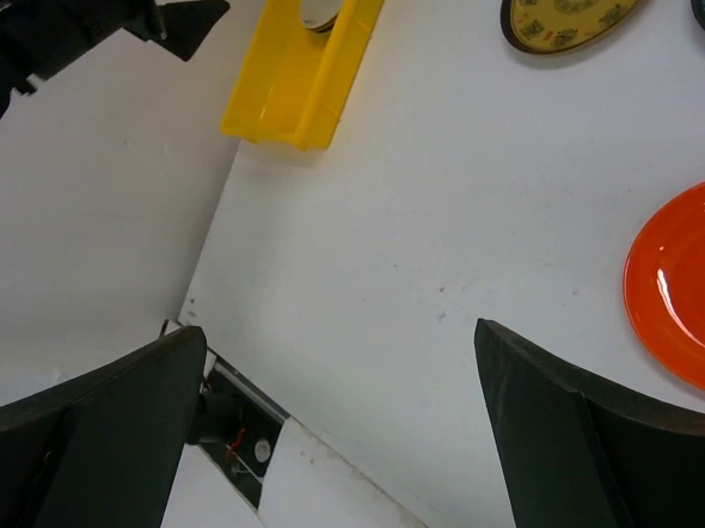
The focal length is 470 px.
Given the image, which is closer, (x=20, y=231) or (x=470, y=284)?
(x=470, y=284)

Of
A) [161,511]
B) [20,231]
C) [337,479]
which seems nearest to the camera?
[161,511]

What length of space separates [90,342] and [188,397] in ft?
2.56

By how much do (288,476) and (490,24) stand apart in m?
0.56

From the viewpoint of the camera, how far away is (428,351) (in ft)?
1.51

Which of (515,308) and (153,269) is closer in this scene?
(515,308)

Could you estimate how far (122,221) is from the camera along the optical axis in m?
0.79

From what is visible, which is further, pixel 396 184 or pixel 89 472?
pixel 396 184

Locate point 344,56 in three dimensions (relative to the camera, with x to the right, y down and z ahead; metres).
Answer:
(-0.010, -0.276, 0.632)

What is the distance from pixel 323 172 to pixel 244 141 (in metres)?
0.26

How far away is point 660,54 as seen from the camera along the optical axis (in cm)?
37.6

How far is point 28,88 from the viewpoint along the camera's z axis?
0.39 m

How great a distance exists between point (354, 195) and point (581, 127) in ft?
0.90

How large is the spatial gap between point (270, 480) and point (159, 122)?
597 millimetres

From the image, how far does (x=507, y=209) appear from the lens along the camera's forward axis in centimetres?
43.8

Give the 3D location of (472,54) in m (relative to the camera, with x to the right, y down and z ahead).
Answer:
(0.132, -0.229, 0.517)

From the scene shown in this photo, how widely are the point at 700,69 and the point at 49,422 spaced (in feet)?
1.48

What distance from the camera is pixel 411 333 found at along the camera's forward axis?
48.0 cm

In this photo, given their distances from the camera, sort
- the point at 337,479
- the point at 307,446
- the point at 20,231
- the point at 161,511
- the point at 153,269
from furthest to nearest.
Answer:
the point at 153,269
the point at 20,231
the point at 307,446
the point at 337,479
the point at 161,511

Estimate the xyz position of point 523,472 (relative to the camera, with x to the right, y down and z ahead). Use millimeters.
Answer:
(40, 48, 107)

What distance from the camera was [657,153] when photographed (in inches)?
14.11

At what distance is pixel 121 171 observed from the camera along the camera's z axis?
2.542ft

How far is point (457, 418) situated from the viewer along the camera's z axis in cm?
42.1
